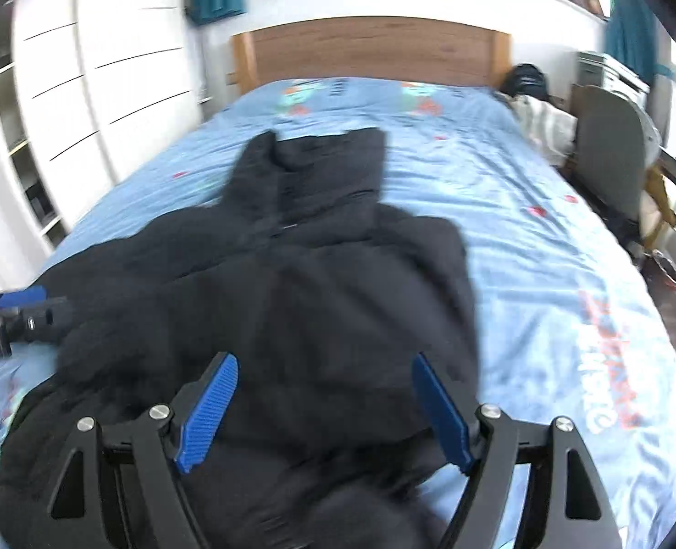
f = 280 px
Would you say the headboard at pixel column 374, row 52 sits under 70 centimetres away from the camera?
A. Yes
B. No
B.
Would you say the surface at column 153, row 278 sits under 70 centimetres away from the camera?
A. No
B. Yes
B.
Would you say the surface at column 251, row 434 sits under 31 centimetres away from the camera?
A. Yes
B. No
A.
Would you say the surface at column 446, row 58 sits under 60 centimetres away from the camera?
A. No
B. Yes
A.
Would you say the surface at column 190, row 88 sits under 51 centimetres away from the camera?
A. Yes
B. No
B.
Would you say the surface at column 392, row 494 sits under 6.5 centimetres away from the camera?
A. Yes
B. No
B.
